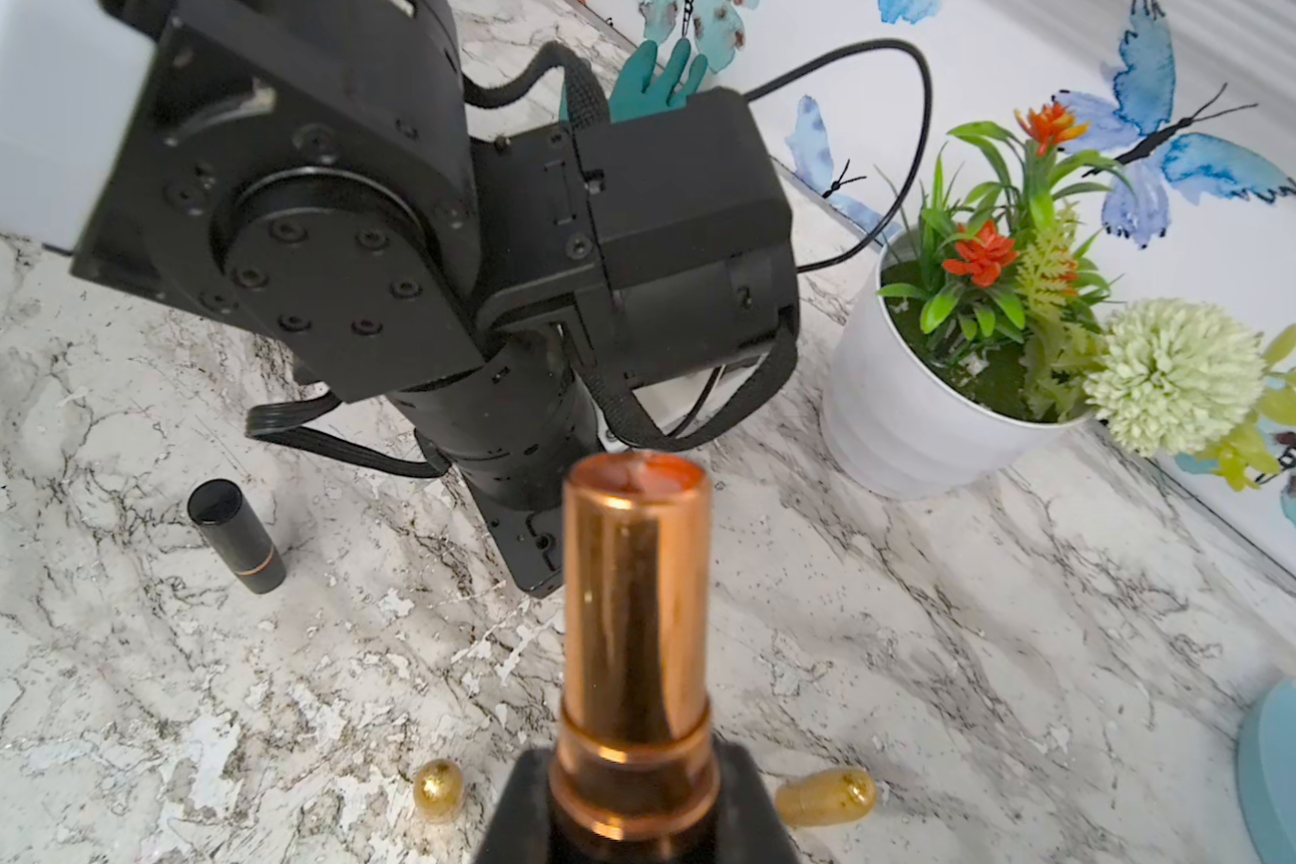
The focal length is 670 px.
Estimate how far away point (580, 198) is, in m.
0.157
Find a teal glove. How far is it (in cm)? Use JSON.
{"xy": [646, 92], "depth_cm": 57.1}
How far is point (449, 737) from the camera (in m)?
0.307
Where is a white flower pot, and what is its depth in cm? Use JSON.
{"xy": [907, 434], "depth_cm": 34.9}
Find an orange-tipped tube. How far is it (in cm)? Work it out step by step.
Pixel: (633, 777)
Edge pixels: (565, 659), (704, 655)
Size in pixels = √((704 - 565)² + (659 - 655)²) = 139 px
Real size ≈ 1.5 cm
Distance = focal length × real size / size in pixels = 670 × 1.5 / 139 = 7.2 cm
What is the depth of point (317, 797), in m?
0.286
